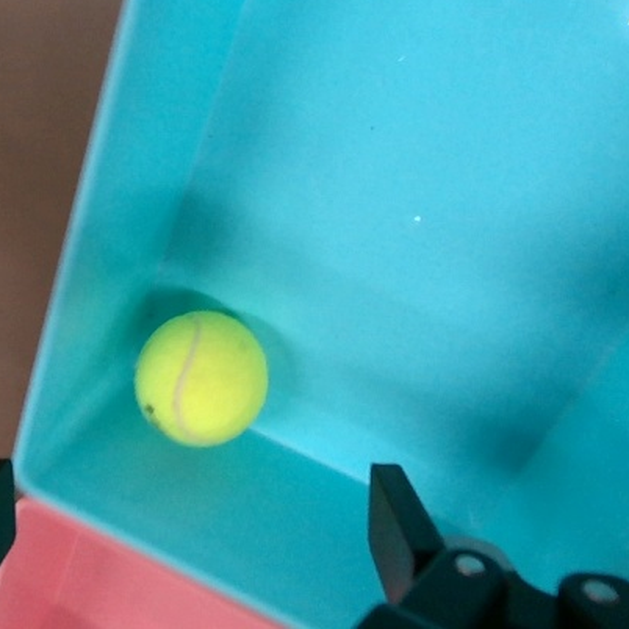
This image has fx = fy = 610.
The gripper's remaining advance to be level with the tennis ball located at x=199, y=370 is 4 in.
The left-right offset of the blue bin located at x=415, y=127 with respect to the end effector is 4 in to the right.
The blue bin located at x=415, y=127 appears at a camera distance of 11 in.
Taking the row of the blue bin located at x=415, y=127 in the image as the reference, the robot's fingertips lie below it.
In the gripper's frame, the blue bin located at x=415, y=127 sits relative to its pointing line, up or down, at 4 in up.
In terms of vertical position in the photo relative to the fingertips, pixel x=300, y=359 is further up.
